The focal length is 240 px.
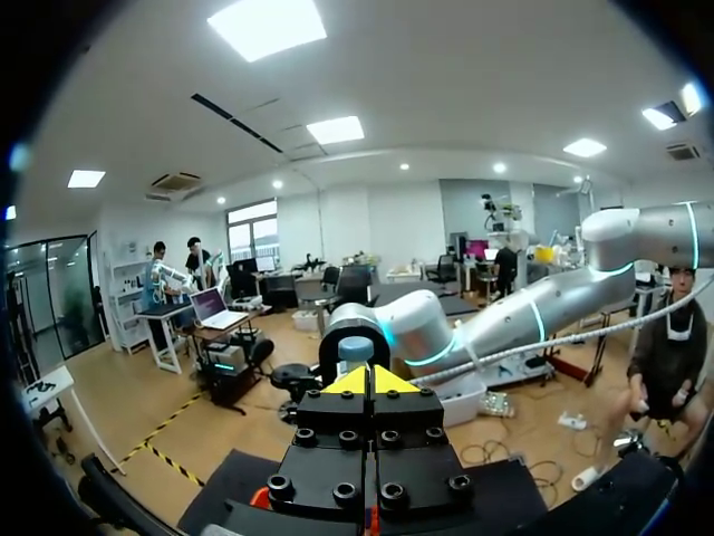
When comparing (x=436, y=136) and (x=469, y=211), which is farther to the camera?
(x=469, y=211)

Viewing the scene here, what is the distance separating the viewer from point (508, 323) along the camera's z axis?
1.056 feet

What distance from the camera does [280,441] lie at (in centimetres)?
126.2

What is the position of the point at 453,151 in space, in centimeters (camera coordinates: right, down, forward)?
(127.7, -192.9, 304.2)

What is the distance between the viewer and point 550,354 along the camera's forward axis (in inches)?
70.17

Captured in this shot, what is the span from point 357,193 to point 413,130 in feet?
7.669

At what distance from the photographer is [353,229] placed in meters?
4.883

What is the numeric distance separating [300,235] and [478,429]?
4.807 metres

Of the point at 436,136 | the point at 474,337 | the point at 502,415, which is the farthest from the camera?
the point at 436,136

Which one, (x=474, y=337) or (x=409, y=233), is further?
(x=409, y=233)

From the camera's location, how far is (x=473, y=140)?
2748 millimetres

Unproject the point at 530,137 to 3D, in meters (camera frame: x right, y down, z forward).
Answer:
(2.298, -2.010, 2.333)

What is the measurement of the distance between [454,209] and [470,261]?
1256 millimetres

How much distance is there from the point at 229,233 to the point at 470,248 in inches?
224.25

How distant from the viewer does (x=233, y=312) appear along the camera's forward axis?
1767mm

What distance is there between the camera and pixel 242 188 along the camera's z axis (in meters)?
3.699

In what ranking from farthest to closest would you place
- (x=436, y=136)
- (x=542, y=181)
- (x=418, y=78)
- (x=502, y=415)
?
(x=542, y=181), (x=436, y=136), (x=418, y=78), (x=502, y=415)

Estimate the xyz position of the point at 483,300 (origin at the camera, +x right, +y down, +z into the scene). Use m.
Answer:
(2.122, 0.402, 4.019)

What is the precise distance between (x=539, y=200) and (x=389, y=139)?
415.3 centimetres

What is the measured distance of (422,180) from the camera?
4702 mm

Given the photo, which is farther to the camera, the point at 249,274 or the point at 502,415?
the point at 249,274

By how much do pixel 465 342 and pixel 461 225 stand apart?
4946 mm

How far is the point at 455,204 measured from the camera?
471.5 cm
